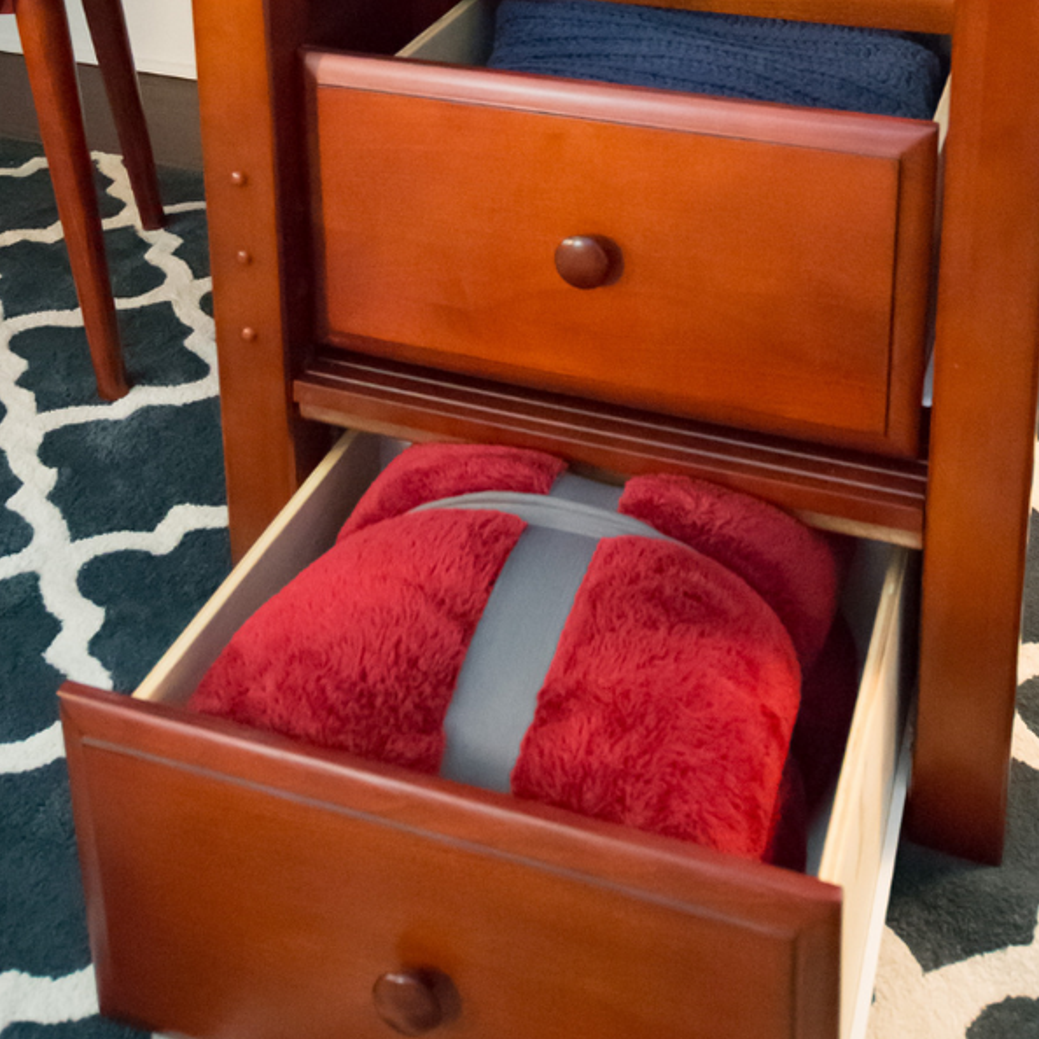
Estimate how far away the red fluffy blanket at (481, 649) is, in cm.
88.3
